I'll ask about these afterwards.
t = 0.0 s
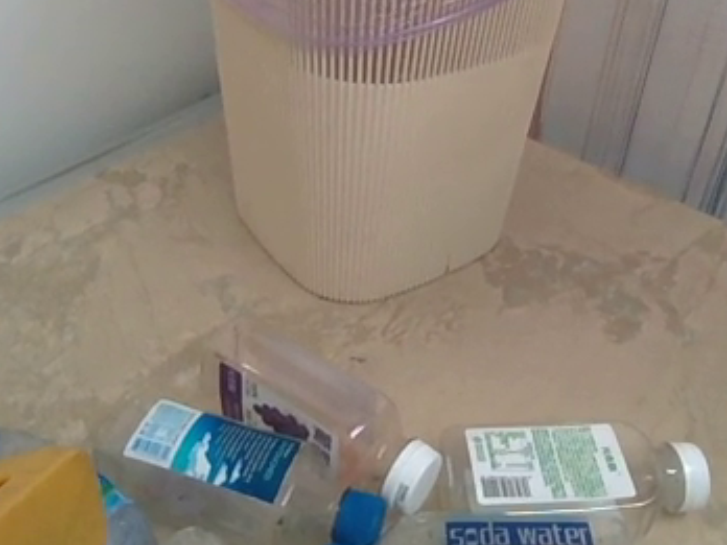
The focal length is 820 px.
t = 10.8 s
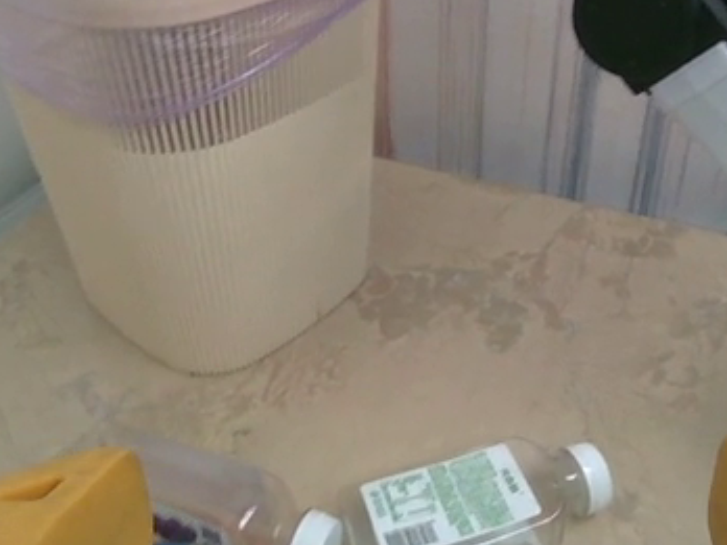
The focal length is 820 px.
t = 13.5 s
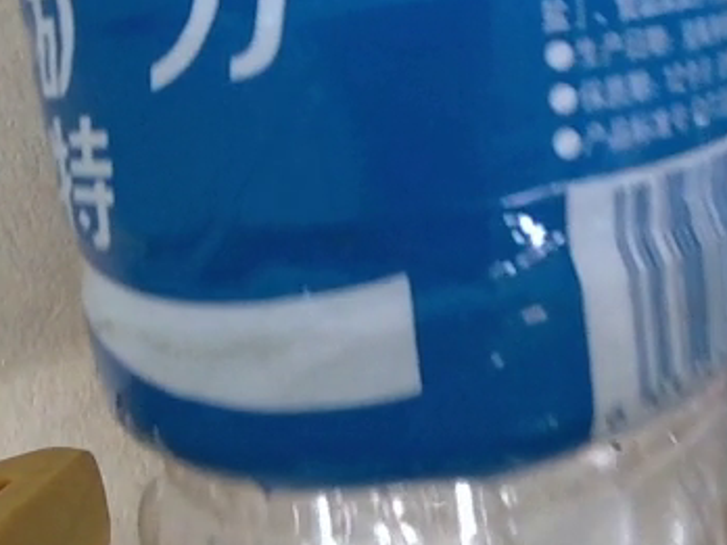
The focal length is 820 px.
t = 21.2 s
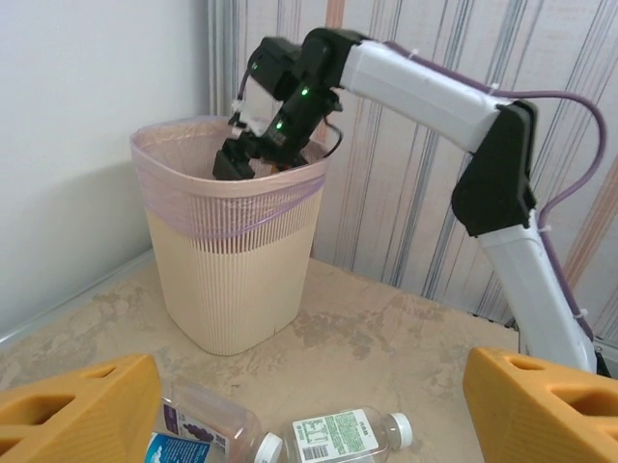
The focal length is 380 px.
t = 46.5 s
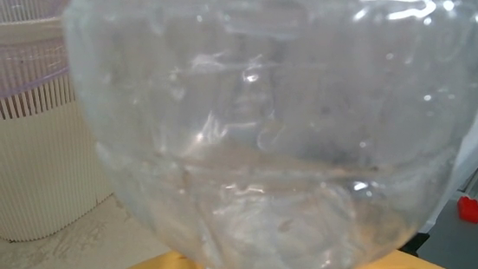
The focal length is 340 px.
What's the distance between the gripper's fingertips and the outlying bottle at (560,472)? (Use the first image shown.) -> 41.1 centimeters
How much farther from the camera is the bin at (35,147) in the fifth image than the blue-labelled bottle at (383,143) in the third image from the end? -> 33.1 centimeters
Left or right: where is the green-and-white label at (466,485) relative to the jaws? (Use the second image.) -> right
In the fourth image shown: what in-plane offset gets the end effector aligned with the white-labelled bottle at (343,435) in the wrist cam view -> 4.3 centimeters right, 34.4 centimeters down
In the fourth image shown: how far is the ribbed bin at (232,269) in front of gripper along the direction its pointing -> 35.3 centimeters
